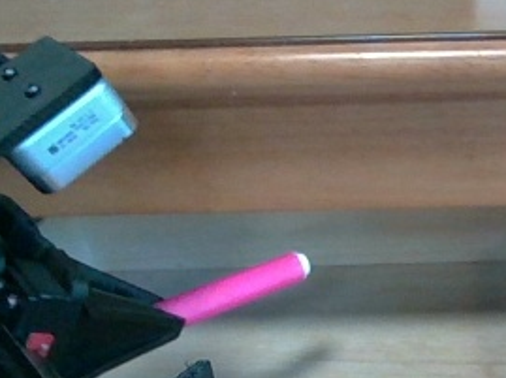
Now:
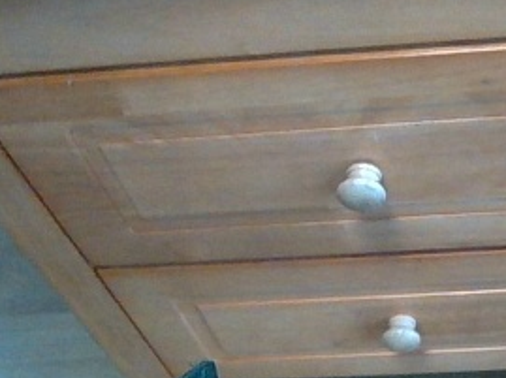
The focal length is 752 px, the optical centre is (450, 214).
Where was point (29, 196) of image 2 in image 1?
out of view
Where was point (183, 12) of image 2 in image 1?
[155, 169]
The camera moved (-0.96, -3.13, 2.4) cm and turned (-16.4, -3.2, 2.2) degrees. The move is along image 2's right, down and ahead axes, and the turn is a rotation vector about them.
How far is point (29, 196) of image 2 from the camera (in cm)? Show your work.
Match in image 1: out of view, so can't triangulate
Depth by eye: about 42.2 cm
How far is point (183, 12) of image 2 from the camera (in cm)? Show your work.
Match in image 1: (155, 169)
Lens distortion: small
Without the rotation = (155, 169) rotated by (16.4, 3.2, -2.2) degrees = (181, -42)
Disparity in y = -42 - 12 = -54 px
Pixels from centre = -42 - 214 = -256 px
Depth = (focal length * move down - pixels from centre * move ahead) / disparity = (752 * (-3.13) - (-256) * 2.4) / (-54) = (-2353.76 - (-614.4)) / (-54) = -1739.36 / (-54) = 32.2 cm
